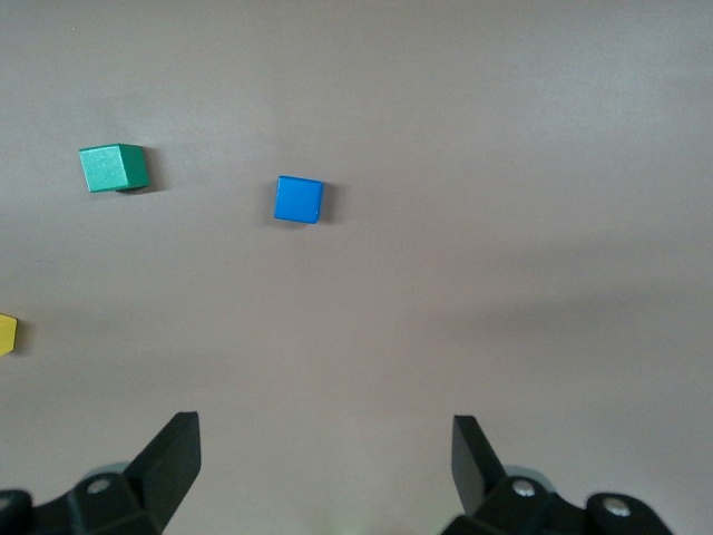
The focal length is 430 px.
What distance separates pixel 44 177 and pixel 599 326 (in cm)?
75.0

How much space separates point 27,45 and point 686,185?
0.824m

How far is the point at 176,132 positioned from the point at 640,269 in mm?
618

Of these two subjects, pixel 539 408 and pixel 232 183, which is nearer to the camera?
pixel 232 183

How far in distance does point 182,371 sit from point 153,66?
39.4 cm

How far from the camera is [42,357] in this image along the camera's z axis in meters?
0.591

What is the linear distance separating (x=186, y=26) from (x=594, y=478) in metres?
0.817

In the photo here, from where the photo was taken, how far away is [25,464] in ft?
2.053

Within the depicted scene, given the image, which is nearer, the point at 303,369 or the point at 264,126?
the point at 264,126

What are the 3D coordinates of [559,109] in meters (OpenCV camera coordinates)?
(0.244, -0.194, 0.520)

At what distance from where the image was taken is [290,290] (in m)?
0.570

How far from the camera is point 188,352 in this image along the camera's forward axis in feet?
1.929

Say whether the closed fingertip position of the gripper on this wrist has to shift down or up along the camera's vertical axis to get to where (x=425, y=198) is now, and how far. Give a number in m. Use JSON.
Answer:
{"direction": "up", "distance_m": 0.148}

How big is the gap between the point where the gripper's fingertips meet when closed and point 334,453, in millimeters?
499

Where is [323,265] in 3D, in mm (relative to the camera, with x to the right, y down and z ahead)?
(-46, -4, 563)

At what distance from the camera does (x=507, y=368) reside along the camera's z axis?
0.589m

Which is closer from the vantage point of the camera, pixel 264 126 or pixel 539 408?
pixel 264 126

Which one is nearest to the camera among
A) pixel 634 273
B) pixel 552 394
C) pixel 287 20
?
pixel 287 20

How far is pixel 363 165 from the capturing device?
53.8 cm

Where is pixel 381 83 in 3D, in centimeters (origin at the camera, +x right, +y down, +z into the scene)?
(2.7, -22.4, 51.7)

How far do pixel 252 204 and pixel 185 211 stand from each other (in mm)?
87

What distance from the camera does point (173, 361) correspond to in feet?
1.938

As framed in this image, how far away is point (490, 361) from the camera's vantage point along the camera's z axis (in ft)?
1.928

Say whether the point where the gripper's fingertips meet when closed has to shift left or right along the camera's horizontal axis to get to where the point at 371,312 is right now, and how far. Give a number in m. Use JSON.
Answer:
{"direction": "right", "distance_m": 0.027}

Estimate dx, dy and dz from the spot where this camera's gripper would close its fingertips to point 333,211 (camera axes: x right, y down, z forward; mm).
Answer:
(-22, -133, 385)

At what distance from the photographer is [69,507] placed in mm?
100

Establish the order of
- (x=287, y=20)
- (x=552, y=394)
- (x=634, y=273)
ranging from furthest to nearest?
(x=552, y=394)
(x=634, y=273)
(x=287, y=20)
